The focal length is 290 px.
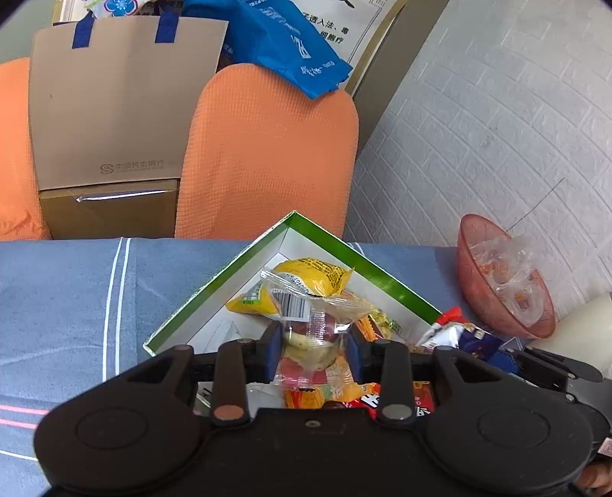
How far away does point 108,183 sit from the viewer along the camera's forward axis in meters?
0.496

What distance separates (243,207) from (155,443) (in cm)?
53.7

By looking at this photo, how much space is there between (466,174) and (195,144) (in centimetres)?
61.1

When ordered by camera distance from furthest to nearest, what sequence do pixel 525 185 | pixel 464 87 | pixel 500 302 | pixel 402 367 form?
pixel 464 87, pixel 525 185, pixel 500 302, pixel 402 367

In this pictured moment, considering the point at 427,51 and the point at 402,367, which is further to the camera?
the point at 427,51

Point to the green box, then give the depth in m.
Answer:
(386,277), 0.293 m

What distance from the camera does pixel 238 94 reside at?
0.419m

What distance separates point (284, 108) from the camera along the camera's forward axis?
470 mm

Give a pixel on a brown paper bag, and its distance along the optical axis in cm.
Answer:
(115, 107), 38.5 cm

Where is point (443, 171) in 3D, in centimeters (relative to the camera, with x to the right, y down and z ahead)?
(34.8, -23.8, 67.1)

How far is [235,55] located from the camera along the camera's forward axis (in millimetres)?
428

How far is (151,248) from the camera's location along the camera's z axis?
0.274 meters

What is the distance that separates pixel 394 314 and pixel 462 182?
49.3 cm

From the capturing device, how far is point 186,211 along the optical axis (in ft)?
1.609

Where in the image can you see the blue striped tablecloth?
(57, 291)

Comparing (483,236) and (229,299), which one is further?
(483,236)

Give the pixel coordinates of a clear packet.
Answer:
(310,325)

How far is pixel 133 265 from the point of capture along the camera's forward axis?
25.3 centimetres

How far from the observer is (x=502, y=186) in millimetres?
518

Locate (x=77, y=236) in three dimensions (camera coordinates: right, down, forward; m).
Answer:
(-0.568, -0.059, 0.506)

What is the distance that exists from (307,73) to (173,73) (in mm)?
257
